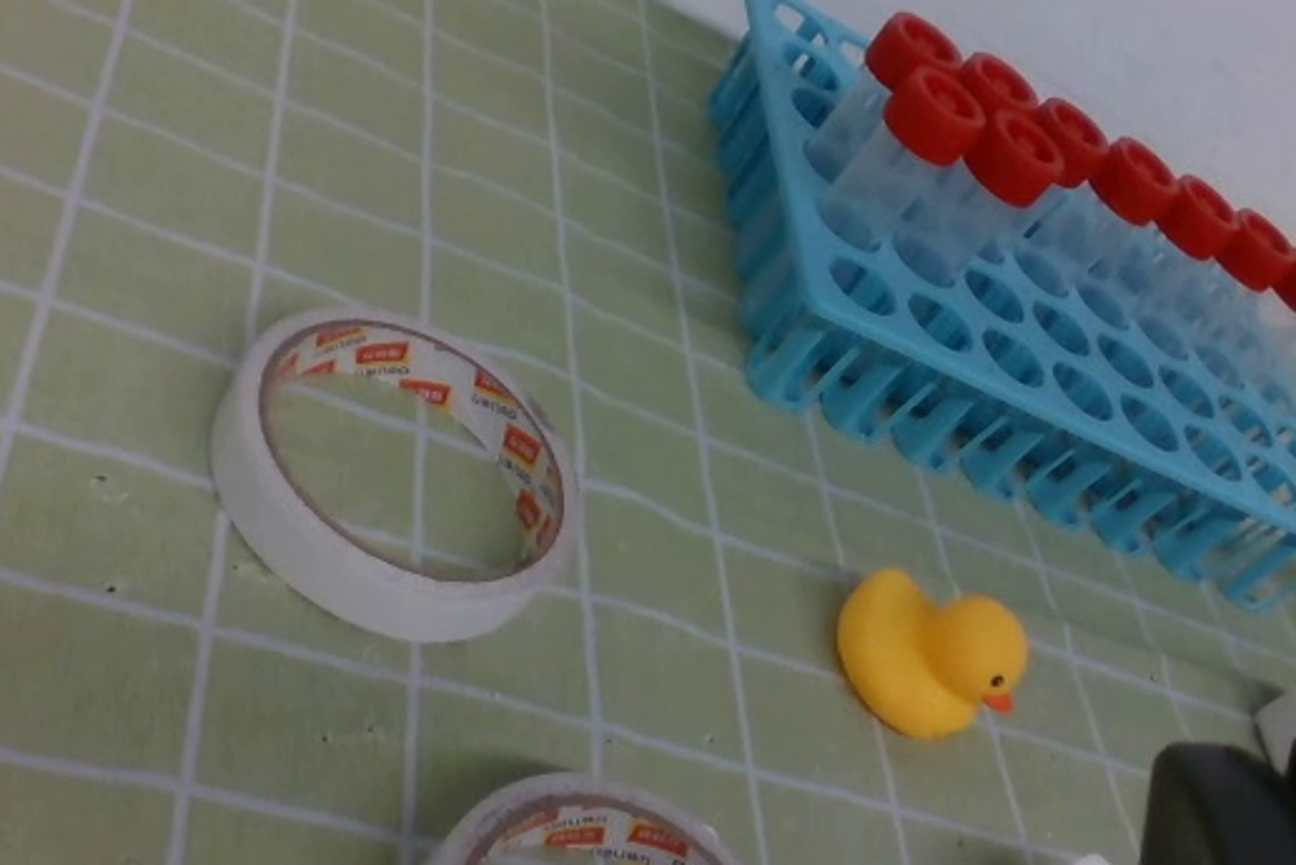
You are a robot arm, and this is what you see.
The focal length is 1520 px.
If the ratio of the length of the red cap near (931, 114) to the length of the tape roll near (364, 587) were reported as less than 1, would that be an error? no
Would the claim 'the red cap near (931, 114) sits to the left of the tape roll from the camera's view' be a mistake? yes
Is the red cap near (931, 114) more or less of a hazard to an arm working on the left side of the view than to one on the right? less
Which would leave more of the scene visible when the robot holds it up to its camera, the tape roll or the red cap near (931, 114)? the red cap
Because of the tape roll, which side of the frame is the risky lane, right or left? left
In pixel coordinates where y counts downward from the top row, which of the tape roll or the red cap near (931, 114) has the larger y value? the tape roll
